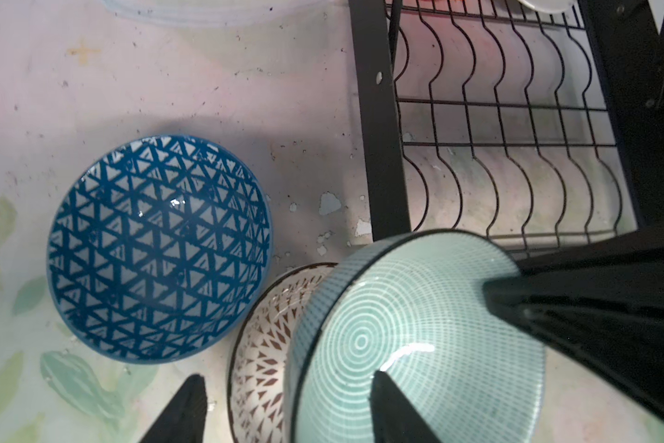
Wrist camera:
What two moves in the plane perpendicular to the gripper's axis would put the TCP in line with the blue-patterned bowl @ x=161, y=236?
Go 0.085 meters to the left and 0.030 meters down.

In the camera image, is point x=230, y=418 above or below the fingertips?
Point x=230, y=418 appears below the fingertips in the camera image.

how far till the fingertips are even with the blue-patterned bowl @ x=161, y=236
That'd be 0.118 meters.

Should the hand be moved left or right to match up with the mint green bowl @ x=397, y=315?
Pretty sure it's right.

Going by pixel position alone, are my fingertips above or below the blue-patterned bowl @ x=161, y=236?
The fingertips appear below the blue-patterned bowl @ x=161, y=236 in the 2D image.

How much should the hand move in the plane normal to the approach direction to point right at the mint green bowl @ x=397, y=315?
In the end effector's frame, pointing the fingers straight at the mint green bowl @ x=397, y=315 calls for a shift of 0.051 meters to the right and 0.021 meters down.

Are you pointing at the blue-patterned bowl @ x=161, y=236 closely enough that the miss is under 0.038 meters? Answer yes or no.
No.

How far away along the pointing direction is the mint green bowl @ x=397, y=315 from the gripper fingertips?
0.043 meters ahead.

